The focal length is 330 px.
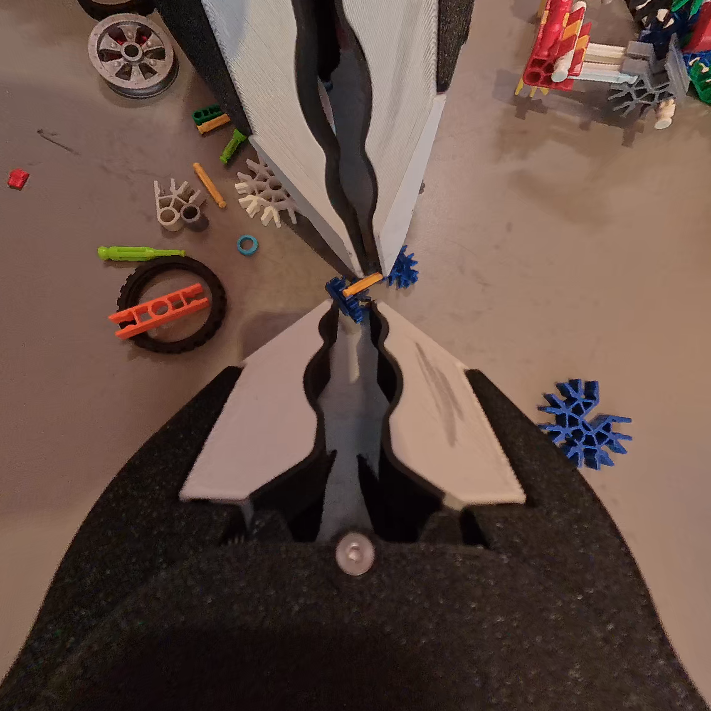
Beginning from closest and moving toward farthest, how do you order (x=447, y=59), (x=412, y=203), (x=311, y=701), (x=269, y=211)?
1. (x=311, y=701)
2. (x=447, y=59)
3. (x=412, y=203)
4. (x=269, y=211)

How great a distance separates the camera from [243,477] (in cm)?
6.8

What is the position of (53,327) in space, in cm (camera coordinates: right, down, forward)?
(-13.5, -1.4, 15.0)

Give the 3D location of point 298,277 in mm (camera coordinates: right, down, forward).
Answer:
(-26, -38, 156)

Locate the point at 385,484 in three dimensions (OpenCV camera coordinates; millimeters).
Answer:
(7, 30, 80)

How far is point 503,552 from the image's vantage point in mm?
57

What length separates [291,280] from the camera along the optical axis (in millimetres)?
156

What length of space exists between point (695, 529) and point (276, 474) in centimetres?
18.5

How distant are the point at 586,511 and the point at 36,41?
30.1 cm

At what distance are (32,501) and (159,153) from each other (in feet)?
0.54

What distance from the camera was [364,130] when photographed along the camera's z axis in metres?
0.10

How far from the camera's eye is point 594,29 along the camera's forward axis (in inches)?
6.92

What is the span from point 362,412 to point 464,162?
0.443 feet

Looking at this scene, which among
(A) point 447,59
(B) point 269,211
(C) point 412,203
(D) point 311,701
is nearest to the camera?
(D) point 311,701

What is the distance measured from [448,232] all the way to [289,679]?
16.4 centimetres

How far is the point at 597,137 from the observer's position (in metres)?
0.17

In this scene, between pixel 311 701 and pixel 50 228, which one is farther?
pixel 50 228

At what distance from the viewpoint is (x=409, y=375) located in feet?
0.31

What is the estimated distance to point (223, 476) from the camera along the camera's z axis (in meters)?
0.07

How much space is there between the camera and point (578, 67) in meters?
0.14

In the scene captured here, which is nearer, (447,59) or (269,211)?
(447,59)

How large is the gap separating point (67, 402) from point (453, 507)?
16.4 cm

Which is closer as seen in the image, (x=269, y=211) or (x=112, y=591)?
(x=112, y=591)
